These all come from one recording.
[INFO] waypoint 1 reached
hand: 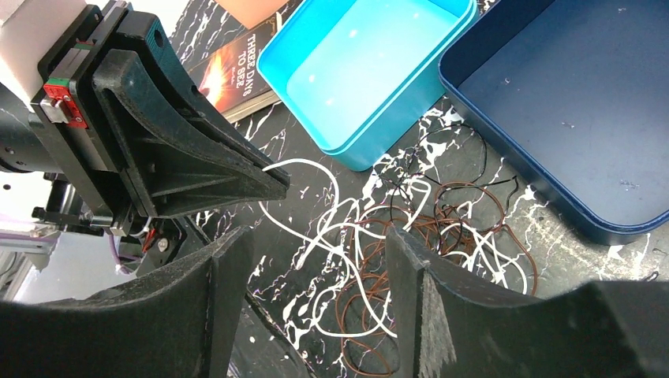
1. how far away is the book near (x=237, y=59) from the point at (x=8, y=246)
Straight line: 604 mm.
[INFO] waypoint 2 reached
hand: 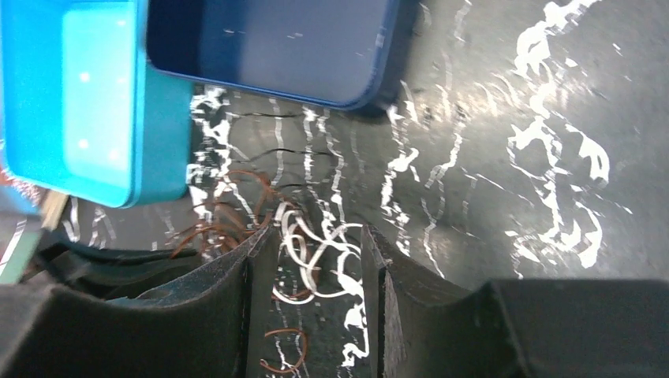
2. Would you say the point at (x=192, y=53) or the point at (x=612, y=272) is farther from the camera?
Probably the point at (x=192, y=53).
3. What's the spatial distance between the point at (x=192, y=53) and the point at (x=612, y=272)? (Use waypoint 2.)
It comes to 347 mm.
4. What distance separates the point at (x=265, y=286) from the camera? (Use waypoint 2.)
It's 115 mm away.
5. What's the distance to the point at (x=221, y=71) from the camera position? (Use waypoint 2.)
The depth is 291 mm.
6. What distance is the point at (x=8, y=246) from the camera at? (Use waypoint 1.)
Approximately 665 mm.
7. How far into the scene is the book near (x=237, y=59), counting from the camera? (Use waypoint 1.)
I'd say 507 mm.
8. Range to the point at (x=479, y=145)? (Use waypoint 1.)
Looks like 298 mm.
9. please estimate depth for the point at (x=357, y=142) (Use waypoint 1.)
309 mm.
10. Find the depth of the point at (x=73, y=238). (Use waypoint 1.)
Estimated at 674 mm.
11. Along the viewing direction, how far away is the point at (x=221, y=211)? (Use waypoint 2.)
Its depth is about 313 mm.
